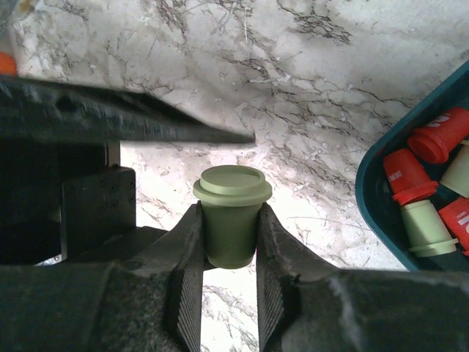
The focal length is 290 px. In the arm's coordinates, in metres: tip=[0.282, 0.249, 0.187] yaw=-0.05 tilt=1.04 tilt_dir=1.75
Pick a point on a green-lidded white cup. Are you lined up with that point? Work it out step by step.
Green-lidded white cup: pixel (231, 192)
Spot straight below the gripper: (291, 212)
Error right in the image ≈ 0.015 m, ignoring height (the point only appears left of the landing spot because of the viewpoint)
Error up in the image ≈ 0.009 m
Image right, in the arm's axes = (cos(yaw), sin(yaw)) = (cos(-0.05), sin(-0.05)) = (0.999, -0.050)
Image up, in the arm's axes = (-sin(yaw), cos(yaw)) = (0.050, 0.999)
Move = error right × image right + error up × image up = 0.015 × (0.999, -0.050) + 0.009 × (0.050, 0.999) = (0.015, 0.008) m
Target = tip + move = (0.282, 0.249) + (0.015, 0.008) = (0.297, 0.257) m
Distance to move = √(0.015² + 0.008²) = 0.017 m
Lined up (within 0.02 m)? 0.017 < 0.02, so yes
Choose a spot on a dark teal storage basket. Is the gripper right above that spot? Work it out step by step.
Dark teal storage basket: pixel (382, 209)
Spot straight below the gripper: (291, 212)
Error right in the image ≈ 0.087 m
Error up in the image ≈ 0.002 m
Image right, in the arm's axes = (cos(yaw), sin(yaw)) = (cos(-0.05), sin(-0.05)) = (0.999, -0.050)
Image up, in the arm's axes = (-sin(yaw), cos(yaw)) = (0.050, 0.999)
Move = error right × image right + error up × image up = 0.087 × (0.999, -0.050) + 0.002 × (0.050, 0.999) = (0.087, -0.002) m
Target = tip + move = (0.282, 0.249) + (0.087, -0.002) = (0.369, 0.247) m
Distance to move = √(0.087² + (-0.002)²) = 0.087 m
Lined up (within 0.02 m)? 0.087 ≥ 0.02, so no
